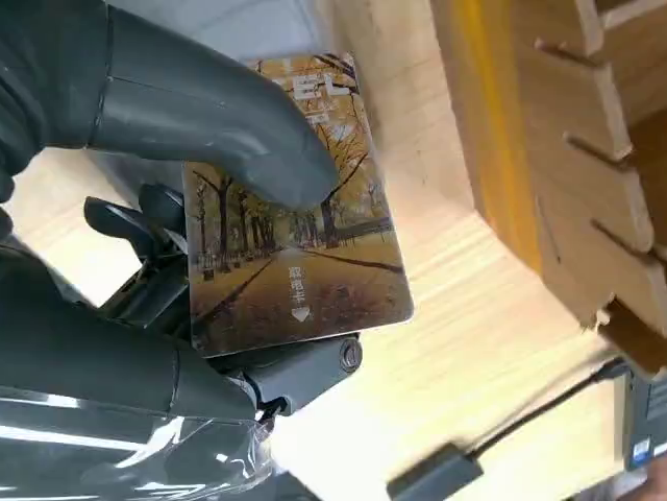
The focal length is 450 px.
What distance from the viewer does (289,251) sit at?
0.122 m

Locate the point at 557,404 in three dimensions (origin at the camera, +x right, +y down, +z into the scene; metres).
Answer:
(0.179, 0.124, 0.363)

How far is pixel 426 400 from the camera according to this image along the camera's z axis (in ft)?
1.077

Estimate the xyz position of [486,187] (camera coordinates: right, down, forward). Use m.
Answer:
(0.069, -0.028, 0.205)

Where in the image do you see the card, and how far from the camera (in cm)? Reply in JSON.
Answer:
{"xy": [296, 245], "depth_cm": 12.3}

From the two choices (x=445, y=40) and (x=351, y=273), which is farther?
(x=445, y=40)

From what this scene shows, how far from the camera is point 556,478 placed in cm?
48.4

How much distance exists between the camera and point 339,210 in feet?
0.415

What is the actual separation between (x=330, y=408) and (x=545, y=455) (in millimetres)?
270

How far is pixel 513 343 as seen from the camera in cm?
31.8

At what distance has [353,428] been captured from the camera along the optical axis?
0.323 metres

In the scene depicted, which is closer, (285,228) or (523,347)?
(285,228)

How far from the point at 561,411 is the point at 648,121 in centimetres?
32.0

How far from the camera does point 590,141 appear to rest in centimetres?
11.7

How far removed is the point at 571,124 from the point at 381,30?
0.087 metres

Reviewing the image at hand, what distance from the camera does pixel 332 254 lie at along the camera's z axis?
4.82 inches

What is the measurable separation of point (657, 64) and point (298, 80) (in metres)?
0.120

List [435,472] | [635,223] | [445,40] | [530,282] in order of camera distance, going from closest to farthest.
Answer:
[635,223]
[445,40]
[530,282]
[435,472]
